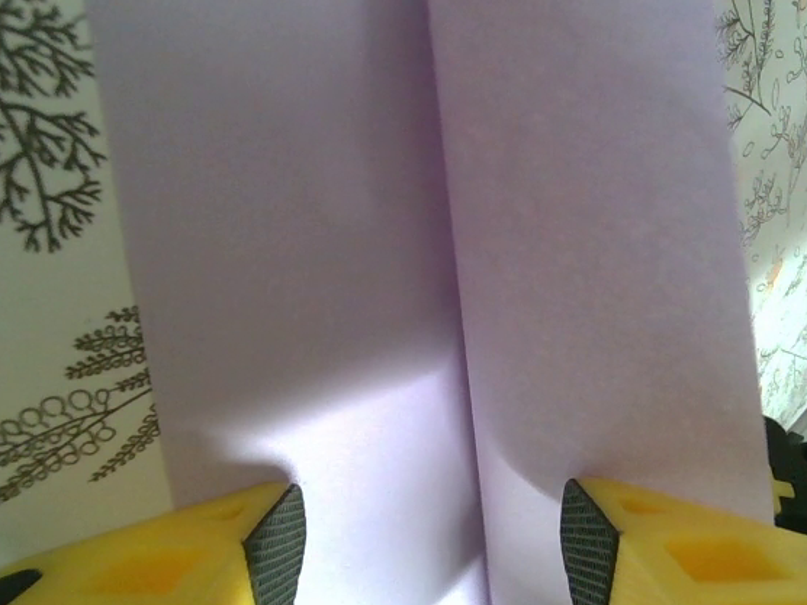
Question: Quick one: fingertip distance to the paper plane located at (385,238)?
Answer: 1.7 inches

